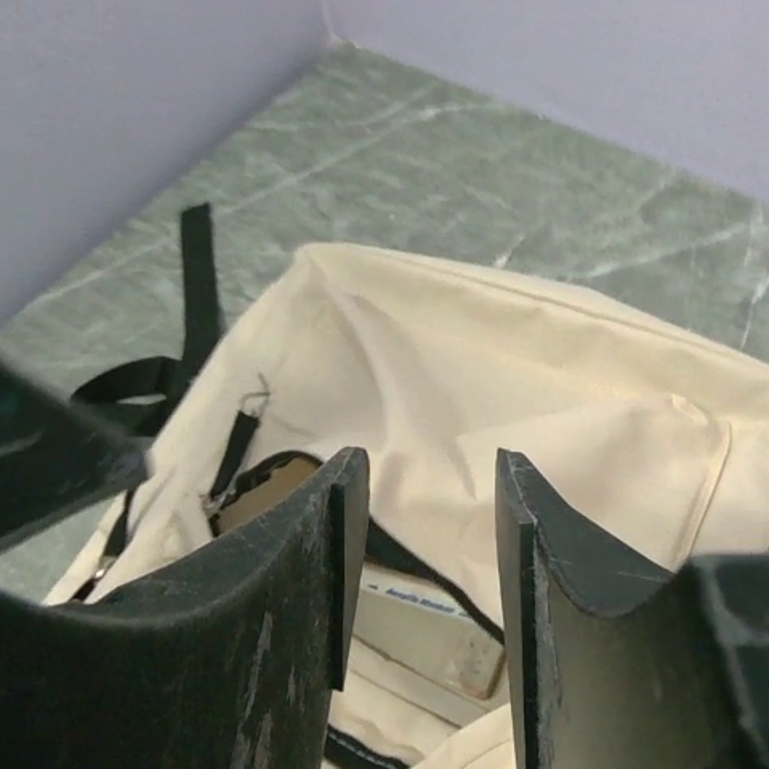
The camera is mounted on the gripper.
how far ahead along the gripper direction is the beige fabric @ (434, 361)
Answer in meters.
roughly 0.167 meters
